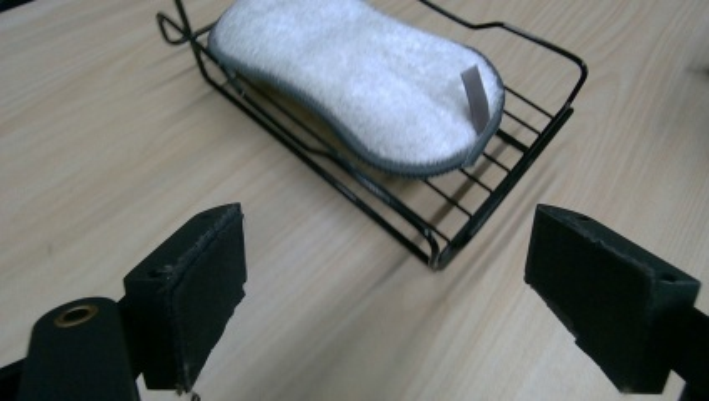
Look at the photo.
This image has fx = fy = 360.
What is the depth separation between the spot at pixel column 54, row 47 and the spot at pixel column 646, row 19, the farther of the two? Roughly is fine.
~0.08 m

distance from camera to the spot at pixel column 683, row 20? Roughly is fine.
~0.33 m

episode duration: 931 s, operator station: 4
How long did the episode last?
931 s

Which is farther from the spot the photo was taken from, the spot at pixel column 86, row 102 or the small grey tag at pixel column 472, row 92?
the spot at pixel column 86, row 102

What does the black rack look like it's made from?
It appears to be made of black-coated metal wire.

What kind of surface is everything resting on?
A light wood-grain tabletop

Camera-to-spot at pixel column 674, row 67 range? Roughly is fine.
~0.29 m

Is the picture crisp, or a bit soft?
It looks a bit soft and grainy, without much fine detail.

